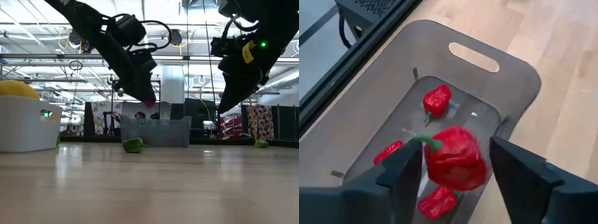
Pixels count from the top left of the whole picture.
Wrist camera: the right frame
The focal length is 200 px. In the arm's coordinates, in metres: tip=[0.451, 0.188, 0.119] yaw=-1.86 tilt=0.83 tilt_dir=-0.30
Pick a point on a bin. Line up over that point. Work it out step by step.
Bin: at (425, 50)
Going straight down, the gripper lands at: (447, 183)
Gap right in the picture ≈ -0.024 m
Gap up in the picture ≈ 0.134 m
Picture right, in the arm's axes = (cos(yaw), sin(yaw)) = (cos(-1.86), sin(-1.86)) = (-0.285, -0.958)
Picture up, in the arm's axes = (-sin(yaw), cos(yaw)) = (0.958, -0.285)
Move = gap right × picture right + gap up × picture up = -0.024 × (-0.285, -0.958) + 0.134 × (0.958, -0.285) = (0.135, -0.015) m
Goal = tip + move = (0.451, 0.188) + (0.135, -0.015) = (0.586, 0.173) m
Distance to move = √(0.135² + (-0.015)²) = 0.136 m
Already lined up (within 0.02 m)? 0.136 ≥ 0.02, so no
